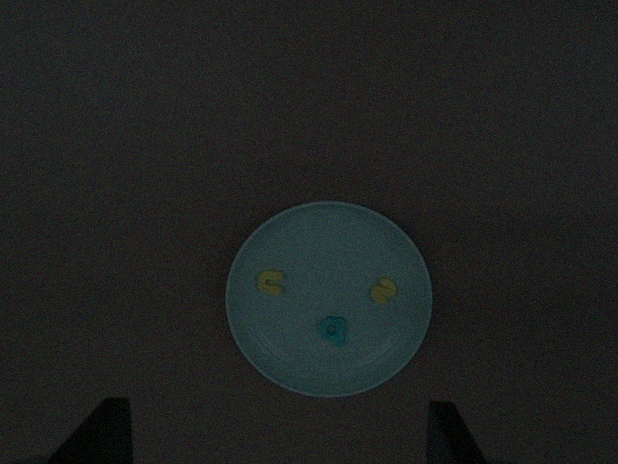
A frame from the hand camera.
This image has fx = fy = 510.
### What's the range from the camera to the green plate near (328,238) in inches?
It's roughly 19.5 inches from the lens.

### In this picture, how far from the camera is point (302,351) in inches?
The depth is 20.5 inches.

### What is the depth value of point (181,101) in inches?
I'd estimate 18.8 inches.

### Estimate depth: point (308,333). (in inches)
That's 20.3 inches.

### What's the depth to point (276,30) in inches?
Looks like 18.2 inches.

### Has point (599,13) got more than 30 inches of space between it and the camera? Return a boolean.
false

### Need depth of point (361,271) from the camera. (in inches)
Its depth is about 19.7 inches.

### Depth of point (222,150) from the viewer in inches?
Close to 19.2 inches.

